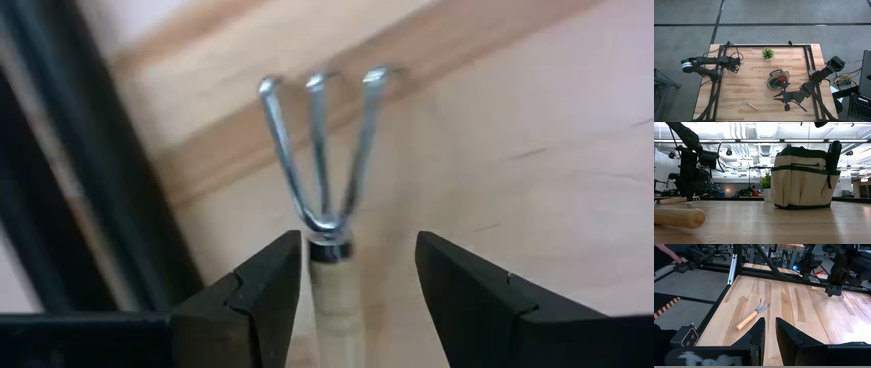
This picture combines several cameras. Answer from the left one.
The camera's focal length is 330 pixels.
In the gripper's forward direction, the gap from the tips to the little rake at x=325, y=204 measures 3 cm.
Aligning the TCP with the little rake at x=325, y=204 requires a shift to the left.
